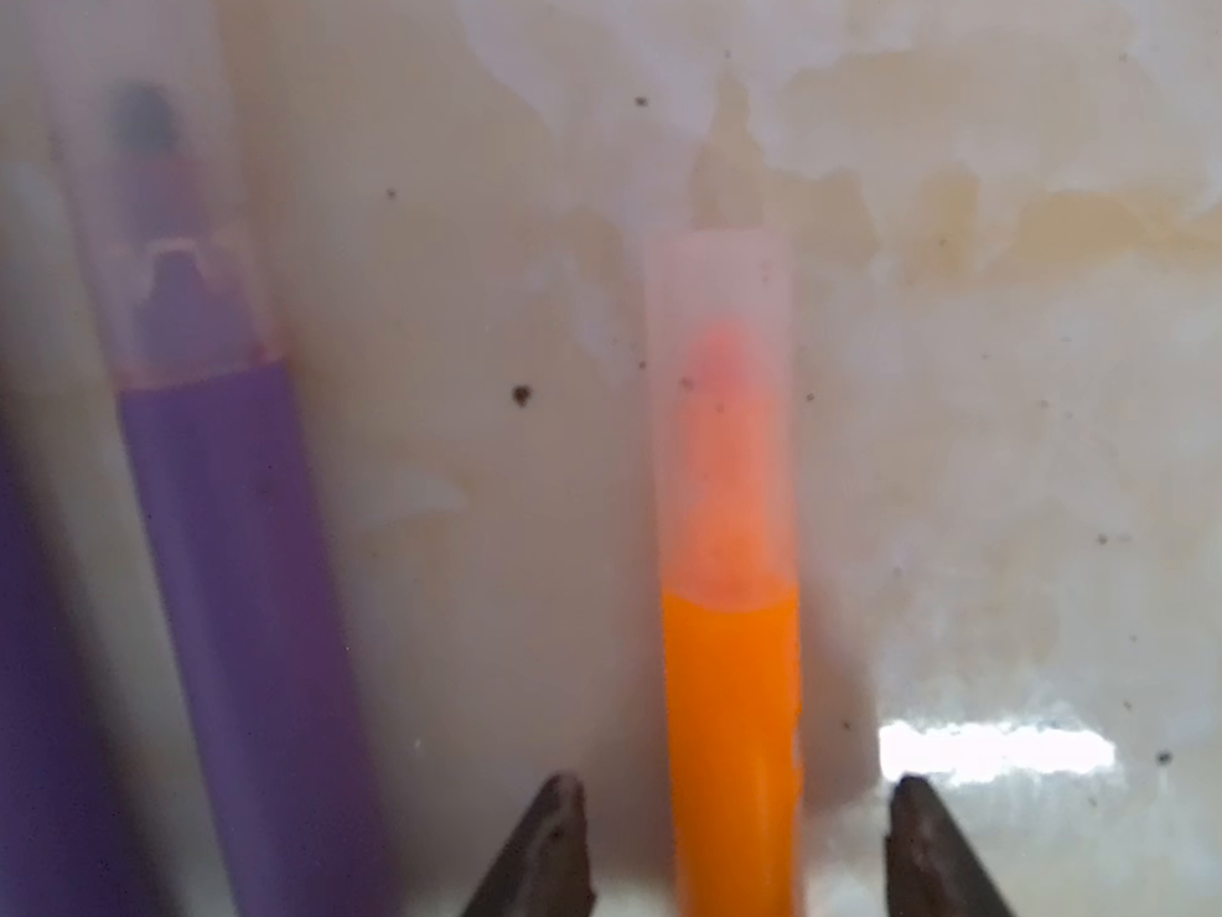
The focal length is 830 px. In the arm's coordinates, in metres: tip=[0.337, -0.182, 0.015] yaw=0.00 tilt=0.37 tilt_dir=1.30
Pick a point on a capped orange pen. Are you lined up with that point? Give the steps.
Capped orange pen: at (733, 702)
Where the gripper would land: (723, 831)
Error right in the picture ≈ 0.000 m
Error up in the picture ≈ 0.017 m
Picture right, in the arm's axes = (cos(yaw), sin(yaw)) = (cos(0.00), sin(0.00)) = (1.000, 0.000)
Picture up, in the arm's axes = (-sin(yaw), cos(yaw)) = (0.000, 1.000)
Move = error right × picture right + error up × picture up = 0.000 × (1.000, 0.000) + 0.017 × (0.000, 1.000) = (0.000, 0.017) m
Target = tip + move = (0.337, -0.182) + (0.000, 0.017) = (0.337, -0.165) m
Length of the move = √(0.000² + 0.017²) = 0.017 m
Lined up (within 0.02 m)? 0.017 < 0.02, so yes
